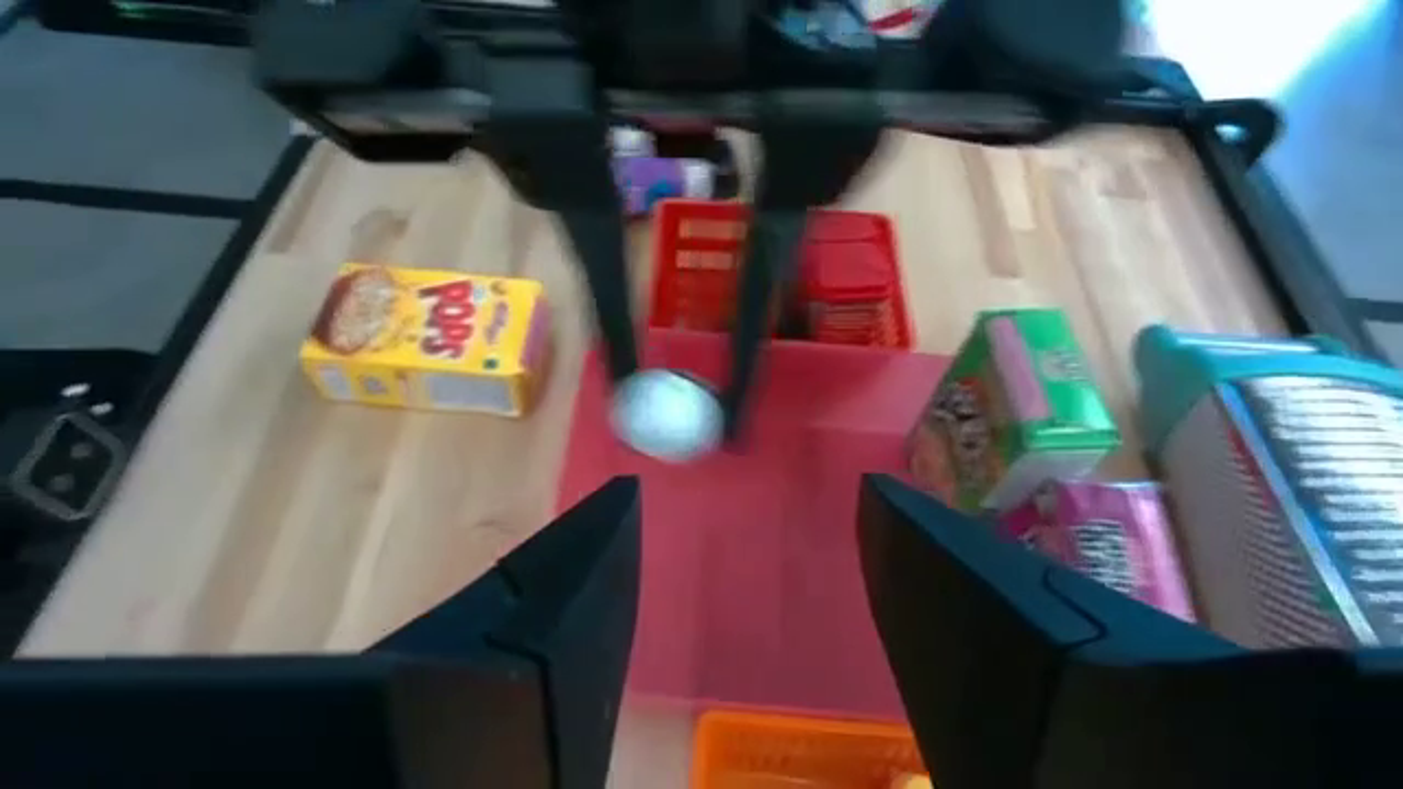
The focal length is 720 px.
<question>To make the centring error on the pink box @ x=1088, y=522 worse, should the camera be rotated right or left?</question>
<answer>left</answer>
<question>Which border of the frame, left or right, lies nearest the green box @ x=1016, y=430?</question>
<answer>right</answer>
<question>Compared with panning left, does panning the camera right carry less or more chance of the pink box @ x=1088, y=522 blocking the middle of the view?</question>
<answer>more</answer>
